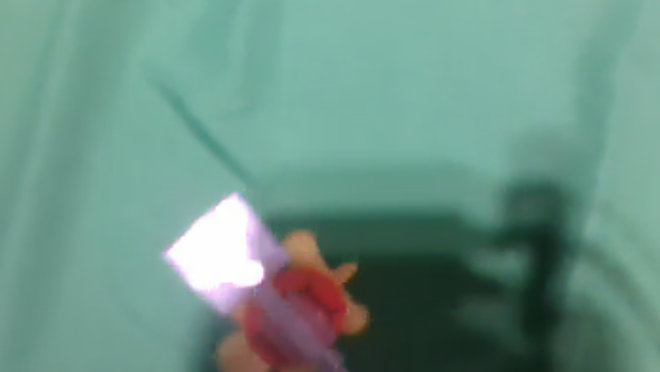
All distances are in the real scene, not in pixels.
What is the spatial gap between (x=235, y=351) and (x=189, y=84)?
0.435ft

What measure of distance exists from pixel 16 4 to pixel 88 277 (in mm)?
133

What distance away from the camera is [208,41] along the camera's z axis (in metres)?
0.404

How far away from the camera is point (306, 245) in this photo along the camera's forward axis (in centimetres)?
41.7

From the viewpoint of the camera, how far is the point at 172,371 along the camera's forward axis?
1.394 ft

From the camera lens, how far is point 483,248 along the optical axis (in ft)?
1.382

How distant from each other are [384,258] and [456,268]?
3.6cm

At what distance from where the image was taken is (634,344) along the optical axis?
1.409 ft

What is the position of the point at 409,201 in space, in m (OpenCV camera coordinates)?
(0.038, 0.007, 0.417)

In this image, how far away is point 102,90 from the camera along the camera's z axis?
0.405m

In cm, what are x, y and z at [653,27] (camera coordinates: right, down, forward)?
(14.9, -7.3, 41.0)

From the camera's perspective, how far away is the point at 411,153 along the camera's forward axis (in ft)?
1.359

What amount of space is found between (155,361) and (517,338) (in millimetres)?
180

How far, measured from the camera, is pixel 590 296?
0.426 metres

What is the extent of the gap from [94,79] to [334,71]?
0.113m

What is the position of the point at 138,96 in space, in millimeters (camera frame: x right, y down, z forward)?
(-91, -42, 406)

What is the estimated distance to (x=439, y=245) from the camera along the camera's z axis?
0.420 meters

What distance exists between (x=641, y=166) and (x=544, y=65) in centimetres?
6.7
